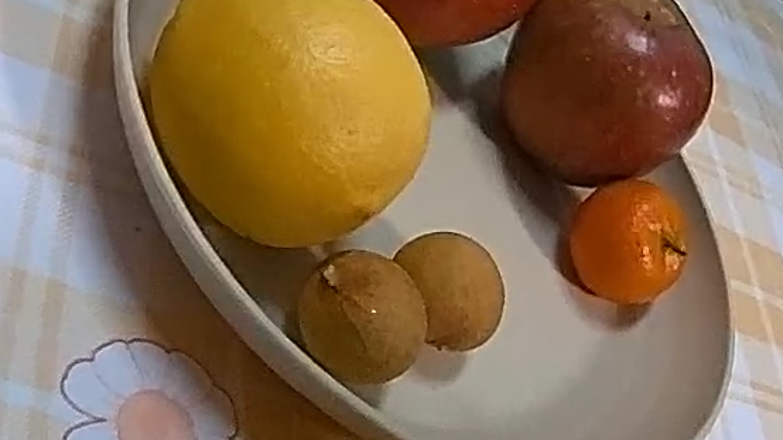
> Is the orange at column 626, row 235 narrow enough to go between the gripper's fingers at their full opening of 20 millimeters?
(A) No
(B) Yes
A
> Imagine someone sliding the yellow lemon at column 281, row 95 over to the beige plate at column 611, row 388. Right or left, in the image?
(A) right
(B) left
A
> in the picture, is the beige plate at column 611, row 388 down or up relative to the yellow lemon?
(A) down
(B) up
A
> What horizontal direction, left or right, takes the yellow lemon to the orange at column 626, row 235 in this picture?
(A) right
(B) left
A
> Using the orange at column 626, row 235 as the origin, is the beige plate at column 611, row 388 up or down along the image's vertical axis?
(A) down
(B) up
A
